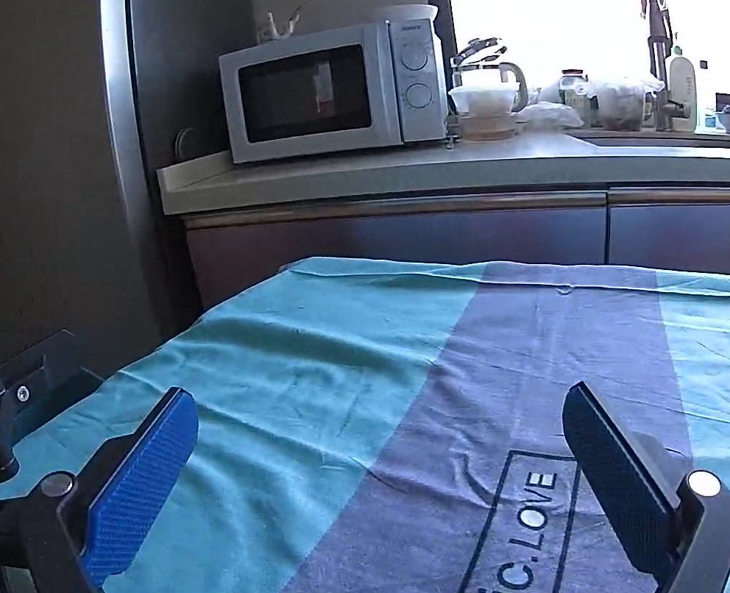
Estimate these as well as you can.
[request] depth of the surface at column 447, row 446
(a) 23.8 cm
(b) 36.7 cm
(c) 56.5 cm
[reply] a
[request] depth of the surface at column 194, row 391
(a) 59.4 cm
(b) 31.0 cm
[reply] b
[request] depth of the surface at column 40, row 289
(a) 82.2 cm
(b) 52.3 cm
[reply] a
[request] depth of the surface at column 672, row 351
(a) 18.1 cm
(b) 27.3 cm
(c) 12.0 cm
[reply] b
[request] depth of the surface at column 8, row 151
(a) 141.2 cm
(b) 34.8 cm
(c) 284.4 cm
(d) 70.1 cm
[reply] d
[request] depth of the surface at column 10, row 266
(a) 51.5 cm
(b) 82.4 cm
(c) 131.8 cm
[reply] b
